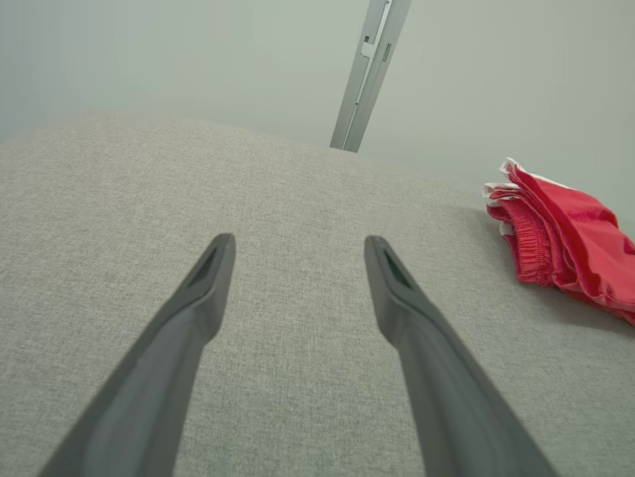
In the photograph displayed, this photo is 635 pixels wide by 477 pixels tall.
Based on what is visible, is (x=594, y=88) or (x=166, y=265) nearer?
(x=166, y=265)

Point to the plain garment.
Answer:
(581, 252)

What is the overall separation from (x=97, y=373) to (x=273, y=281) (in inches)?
4.66

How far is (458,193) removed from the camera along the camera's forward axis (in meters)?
0.437

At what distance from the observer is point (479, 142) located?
31.43 inches

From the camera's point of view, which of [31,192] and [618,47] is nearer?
[31,192]

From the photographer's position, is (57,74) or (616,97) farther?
(616,97)

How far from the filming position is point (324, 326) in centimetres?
21.8

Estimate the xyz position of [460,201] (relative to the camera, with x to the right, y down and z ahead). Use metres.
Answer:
(0.178, -0.047, 0.418)

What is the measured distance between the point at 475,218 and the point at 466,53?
1.596ft

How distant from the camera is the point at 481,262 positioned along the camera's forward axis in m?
0.315

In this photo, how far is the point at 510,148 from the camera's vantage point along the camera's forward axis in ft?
2.655

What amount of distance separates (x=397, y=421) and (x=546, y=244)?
0.204 metres

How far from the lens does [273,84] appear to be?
0.705 meters

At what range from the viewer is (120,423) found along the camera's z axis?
2.09 inches

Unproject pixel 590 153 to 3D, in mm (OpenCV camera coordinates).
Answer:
(669, -209, 821)

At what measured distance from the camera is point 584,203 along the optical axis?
345mm

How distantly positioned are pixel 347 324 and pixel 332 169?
0.230m
